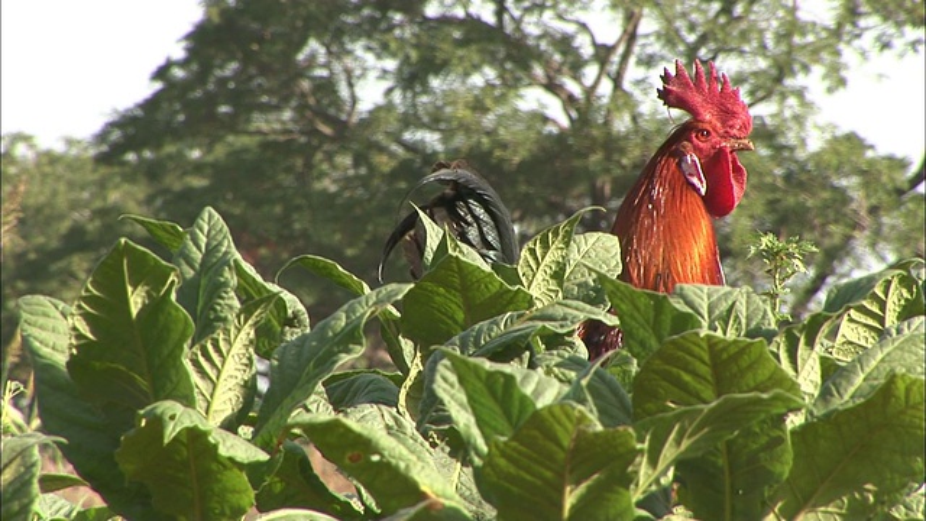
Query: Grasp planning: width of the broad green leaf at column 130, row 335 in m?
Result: 0.11 meters
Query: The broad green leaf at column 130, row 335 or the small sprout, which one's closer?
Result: the broad green leaf
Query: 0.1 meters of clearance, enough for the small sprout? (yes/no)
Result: yes
